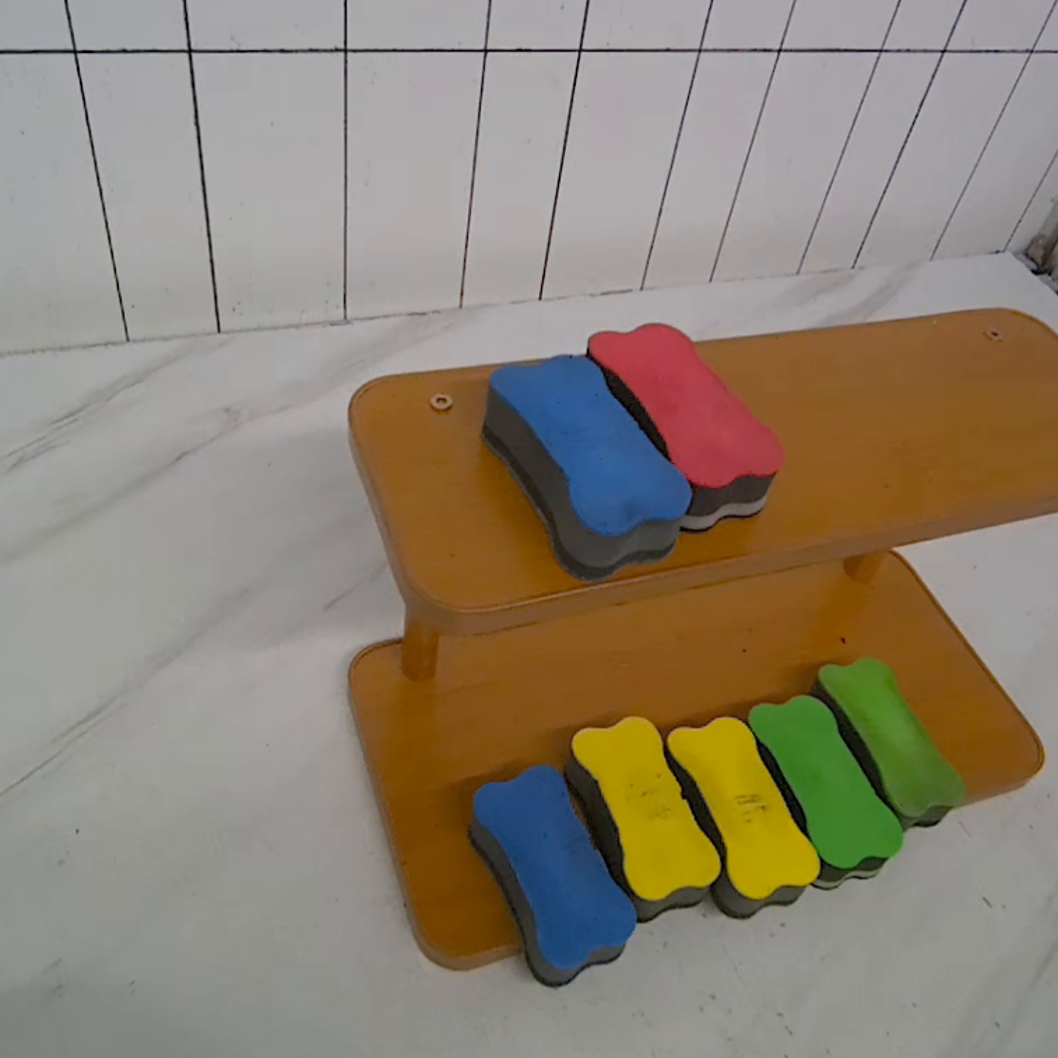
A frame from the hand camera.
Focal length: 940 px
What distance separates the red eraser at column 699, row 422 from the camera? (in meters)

About 0.284 m.

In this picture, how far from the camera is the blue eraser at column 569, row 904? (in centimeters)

About 32.3 cm.

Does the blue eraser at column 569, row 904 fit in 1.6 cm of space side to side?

No.

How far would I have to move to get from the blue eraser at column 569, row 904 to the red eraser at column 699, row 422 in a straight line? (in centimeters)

About 15.7 cm.

